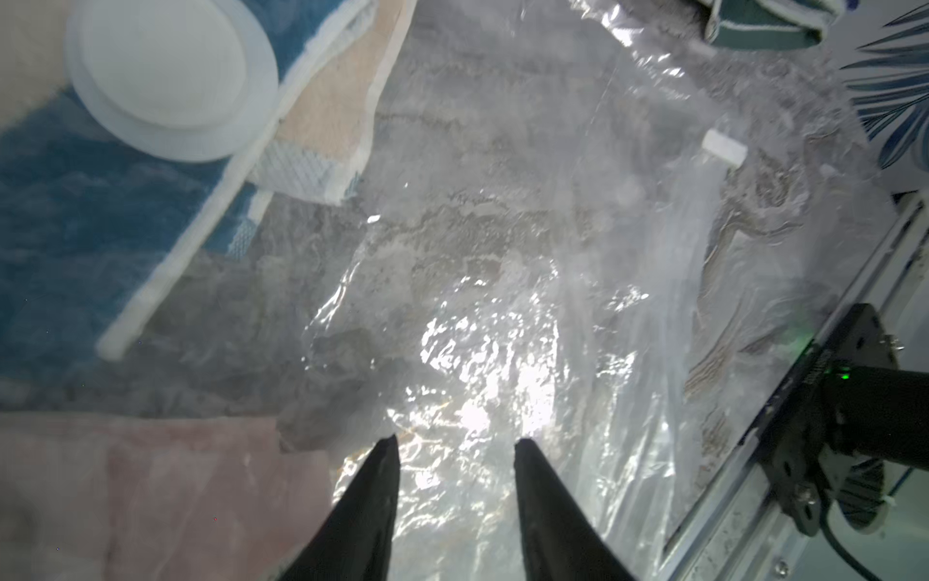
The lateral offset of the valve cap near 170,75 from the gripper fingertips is four inches left.
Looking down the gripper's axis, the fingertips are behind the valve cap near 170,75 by two inches.
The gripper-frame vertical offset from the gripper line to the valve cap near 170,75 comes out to four inches up.
